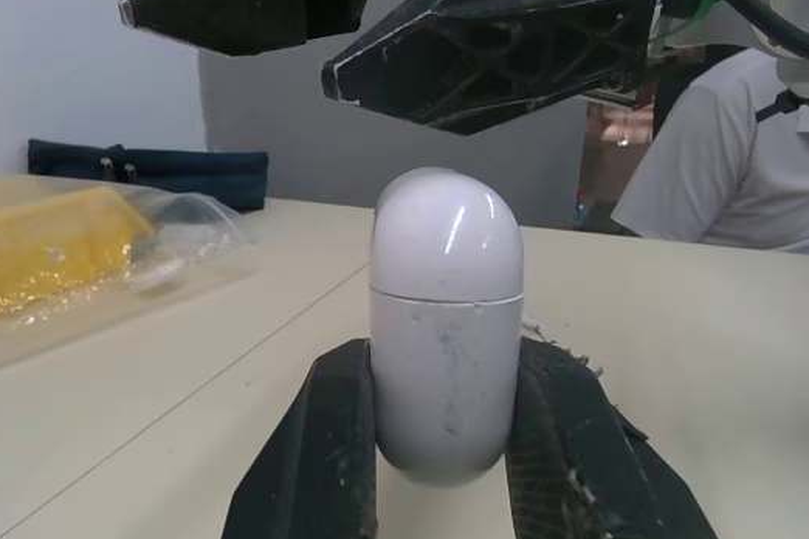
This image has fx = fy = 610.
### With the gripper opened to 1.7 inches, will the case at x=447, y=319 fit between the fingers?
Yes

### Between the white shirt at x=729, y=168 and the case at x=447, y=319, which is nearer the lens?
Closer: the case

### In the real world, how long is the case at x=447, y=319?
around 4.4 centimetres

